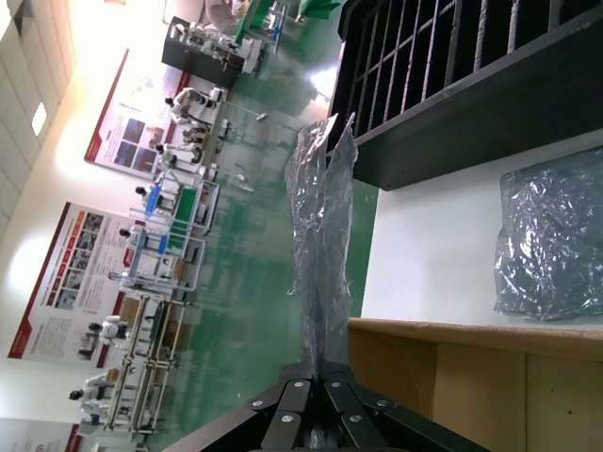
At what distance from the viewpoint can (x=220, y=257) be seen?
5.260 m

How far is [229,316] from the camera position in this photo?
411.6cm

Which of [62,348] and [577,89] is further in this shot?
[62,348]

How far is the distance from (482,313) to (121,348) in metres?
6.750

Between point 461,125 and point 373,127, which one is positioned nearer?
point 461,125

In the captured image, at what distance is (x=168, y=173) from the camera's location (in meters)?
6.418

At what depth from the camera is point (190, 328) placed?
223.19 inches

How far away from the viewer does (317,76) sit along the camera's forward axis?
363.0cm

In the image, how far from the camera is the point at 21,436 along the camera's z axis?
18.268 feet

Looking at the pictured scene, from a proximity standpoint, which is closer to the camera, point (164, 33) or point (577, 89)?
point (577, 89)

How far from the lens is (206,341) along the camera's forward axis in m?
4.688

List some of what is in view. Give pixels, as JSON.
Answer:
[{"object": "bag", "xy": [320, 235]}]

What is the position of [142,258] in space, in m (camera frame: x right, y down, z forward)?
(-2.625, 0.575, 6.194)

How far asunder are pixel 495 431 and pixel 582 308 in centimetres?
15.9

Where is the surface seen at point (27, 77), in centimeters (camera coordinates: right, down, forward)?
(-397.9, -215.3, 536.4)

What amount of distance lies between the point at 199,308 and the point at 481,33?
561.6 cm

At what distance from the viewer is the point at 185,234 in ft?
19.940

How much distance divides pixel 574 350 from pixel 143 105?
7566mm
